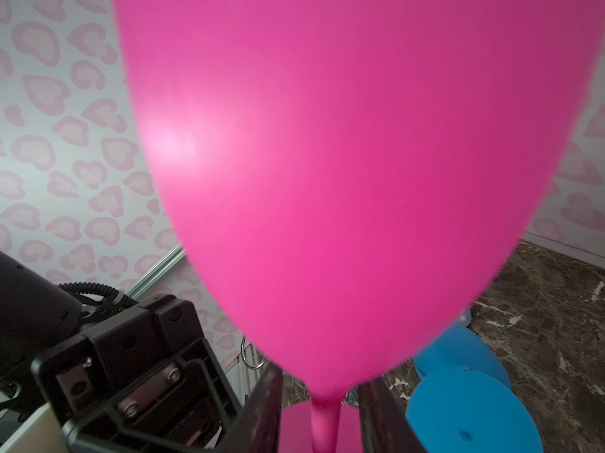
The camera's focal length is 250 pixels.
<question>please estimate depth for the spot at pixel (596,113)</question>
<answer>12.5 in</answer>
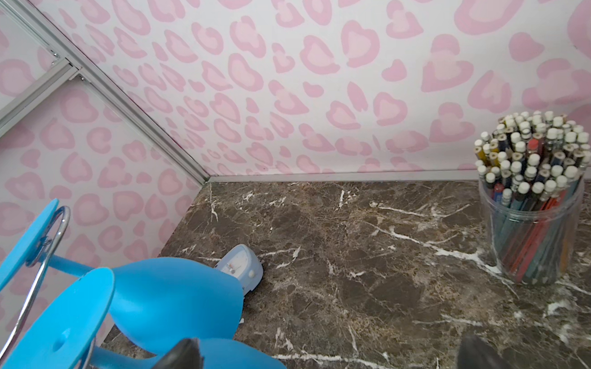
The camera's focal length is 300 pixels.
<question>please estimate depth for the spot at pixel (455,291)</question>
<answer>14.8 in</answer>
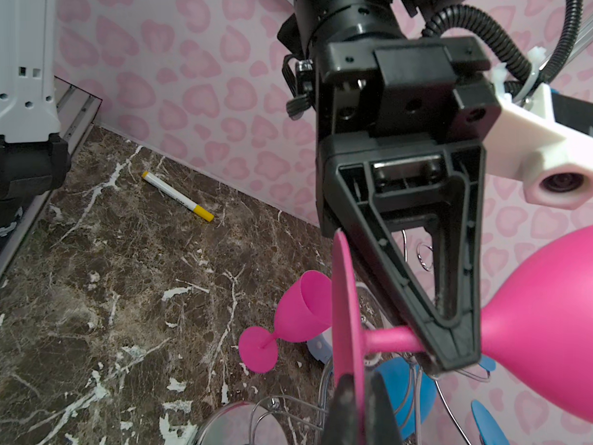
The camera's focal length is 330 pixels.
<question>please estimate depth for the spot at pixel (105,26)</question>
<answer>24.5 in</answer>
